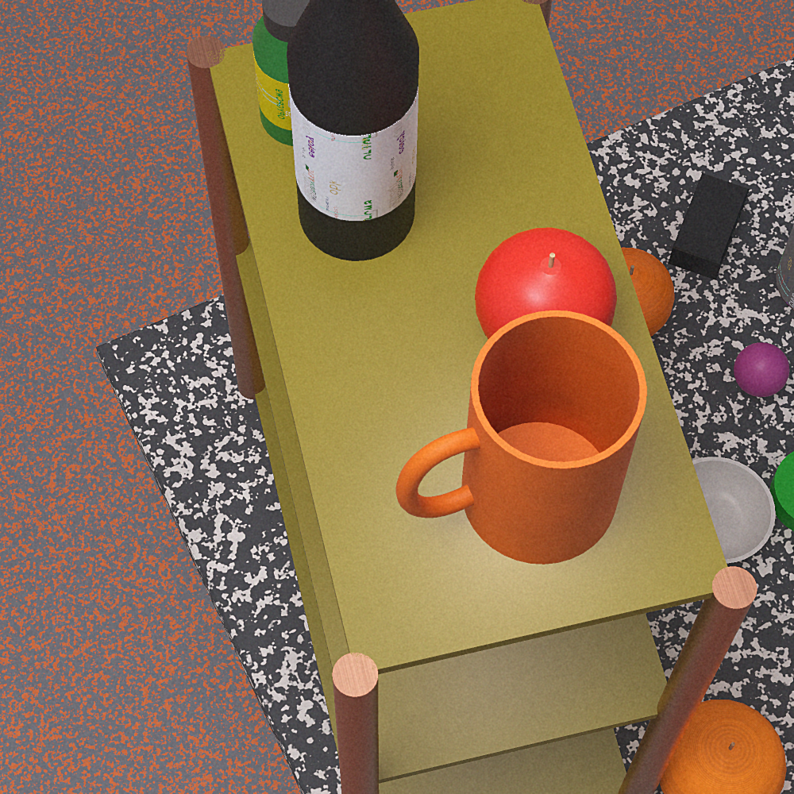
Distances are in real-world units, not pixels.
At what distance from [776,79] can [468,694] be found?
0.661 m

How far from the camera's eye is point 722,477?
136.4 cm

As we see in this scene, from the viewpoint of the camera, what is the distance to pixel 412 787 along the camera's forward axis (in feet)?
4.170

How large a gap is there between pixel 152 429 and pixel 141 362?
56 millimetres

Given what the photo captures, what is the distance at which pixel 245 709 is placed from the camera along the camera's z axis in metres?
2.172

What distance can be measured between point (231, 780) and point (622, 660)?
1119 millimetres

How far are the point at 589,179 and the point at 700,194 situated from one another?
468 mm

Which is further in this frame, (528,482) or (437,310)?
(437,310)

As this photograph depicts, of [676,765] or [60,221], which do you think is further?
[60,221]

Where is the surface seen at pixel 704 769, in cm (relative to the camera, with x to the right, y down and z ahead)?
(19.4, 23.5, 121.1)

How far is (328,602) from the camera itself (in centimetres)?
111.3

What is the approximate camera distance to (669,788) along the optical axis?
48.44 inches

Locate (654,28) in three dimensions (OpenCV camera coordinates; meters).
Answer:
(0.346, -0.496, 2.583)

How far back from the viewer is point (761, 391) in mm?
1381

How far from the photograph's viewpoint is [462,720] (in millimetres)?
1083

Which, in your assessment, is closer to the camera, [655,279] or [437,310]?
[437,310]

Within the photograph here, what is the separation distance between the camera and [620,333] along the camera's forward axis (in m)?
0.963
